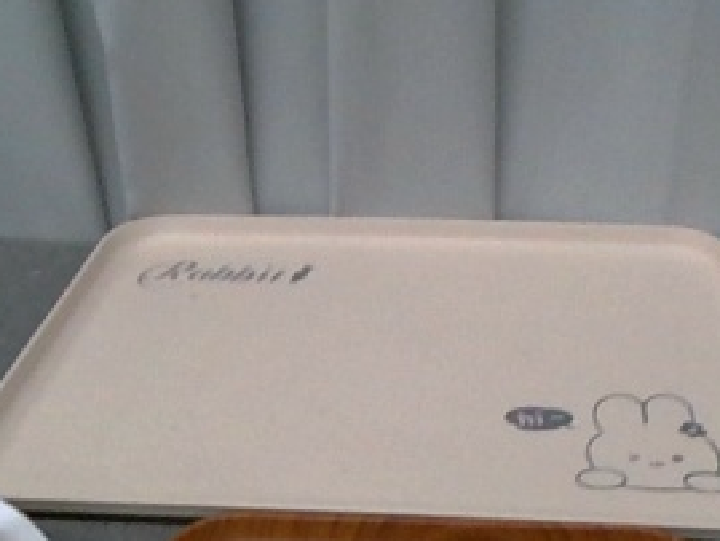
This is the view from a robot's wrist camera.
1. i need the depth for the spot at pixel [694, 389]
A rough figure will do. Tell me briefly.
52 cm from the camera.
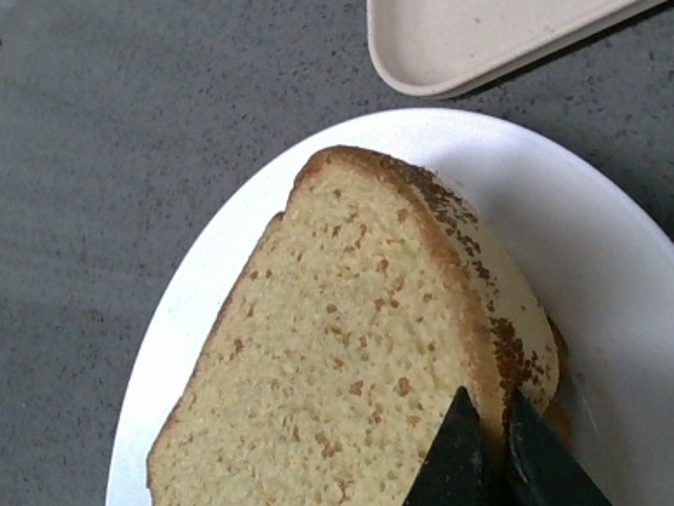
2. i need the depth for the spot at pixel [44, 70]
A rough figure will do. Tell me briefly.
52 cm from the camera.
